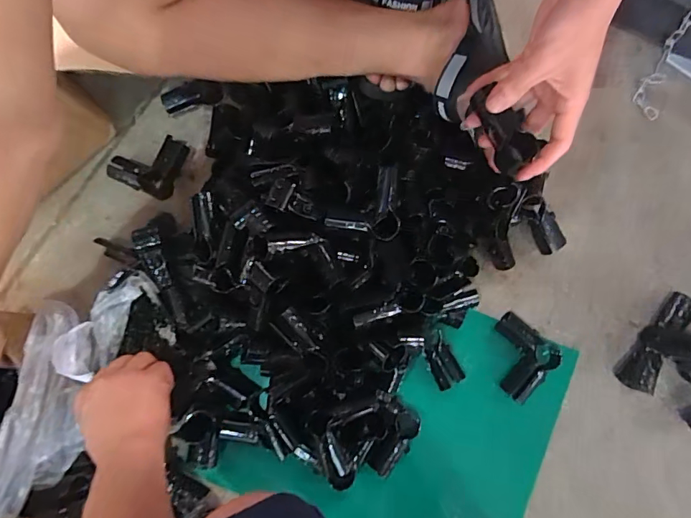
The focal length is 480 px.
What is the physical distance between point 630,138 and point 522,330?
0.301 meters

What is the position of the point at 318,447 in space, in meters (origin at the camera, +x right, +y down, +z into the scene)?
(-0.028, 0.205, 0.518)

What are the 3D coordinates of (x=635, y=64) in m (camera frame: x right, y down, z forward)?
(0.398, -0.265, 0.628)

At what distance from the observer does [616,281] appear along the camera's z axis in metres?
0.582

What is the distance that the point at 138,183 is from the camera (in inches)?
25.56

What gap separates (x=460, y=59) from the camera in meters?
0.526

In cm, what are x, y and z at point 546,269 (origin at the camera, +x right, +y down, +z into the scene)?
(25.9, 1.4, 59.2)

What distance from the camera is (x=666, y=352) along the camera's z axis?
20.59 inches

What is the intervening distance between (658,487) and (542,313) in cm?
24.8

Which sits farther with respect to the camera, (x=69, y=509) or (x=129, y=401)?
(x=69, y=509)

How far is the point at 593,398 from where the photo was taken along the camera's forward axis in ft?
1.839

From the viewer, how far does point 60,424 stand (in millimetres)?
567

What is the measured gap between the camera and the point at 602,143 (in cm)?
61.9

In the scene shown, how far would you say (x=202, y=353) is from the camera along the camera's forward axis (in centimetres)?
60.5

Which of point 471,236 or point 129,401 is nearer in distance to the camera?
point 129,401

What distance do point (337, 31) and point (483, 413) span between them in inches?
19.82

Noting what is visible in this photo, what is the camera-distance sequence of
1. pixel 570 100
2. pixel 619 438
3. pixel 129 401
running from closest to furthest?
pixel 570 100 → pixel 129 401 → pixel 619 438

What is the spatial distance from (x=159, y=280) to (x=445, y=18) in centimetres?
46.9

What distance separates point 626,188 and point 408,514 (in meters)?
0.497

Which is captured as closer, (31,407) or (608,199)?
(31,407)

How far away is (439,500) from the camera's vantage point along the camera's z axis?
57.7 cm

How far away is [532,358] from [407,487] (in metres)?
0.224

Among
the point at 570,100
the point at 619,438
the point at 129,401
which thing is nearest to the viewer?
the point at 570,100
